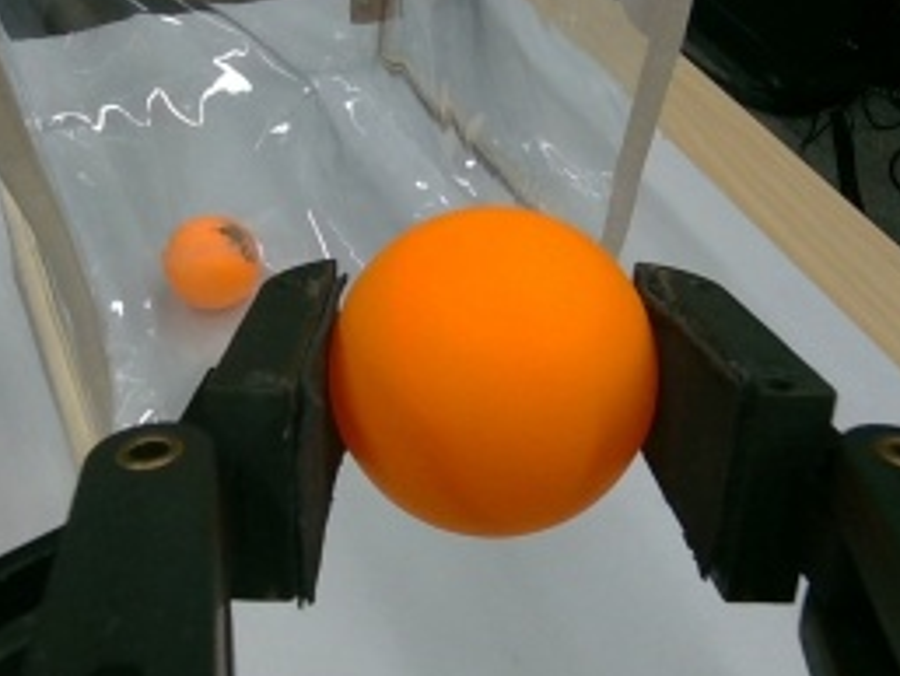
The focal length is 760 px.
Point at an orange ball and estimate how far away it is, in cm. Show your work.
Pixel: (208, 257)
Opposite edges: (167, 270), (257, 255)
Span in pixels = sqrt((257 - 167)^2 + (270 - 255)^2) = 91 px
Physical span: about 3.8 cm
Distance = focal length * physical span / span in pixels = 760 * 3.8 / 91 = 31.7 cm
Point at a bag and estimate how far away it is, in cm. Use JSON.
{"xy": [285, 43], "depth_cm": 45.7}
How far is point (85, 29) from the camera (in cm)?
43.4
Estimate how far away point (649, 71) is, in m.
0.253
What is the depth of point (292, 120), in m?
0.415
